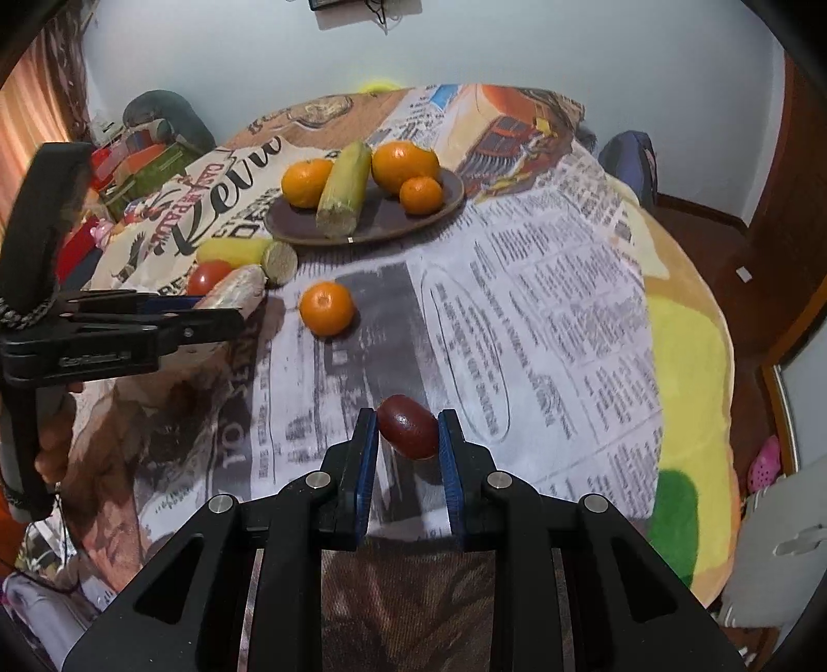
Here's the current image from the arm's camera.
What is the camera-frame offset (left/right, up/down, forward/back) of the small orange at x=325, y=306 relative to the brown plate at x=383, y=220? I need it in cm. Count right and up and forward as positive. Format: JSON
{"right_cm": -2.9, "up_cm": -8.8, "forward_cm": -8.2}
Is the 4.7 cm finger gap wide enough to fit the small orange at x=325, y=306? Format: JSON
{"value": true}
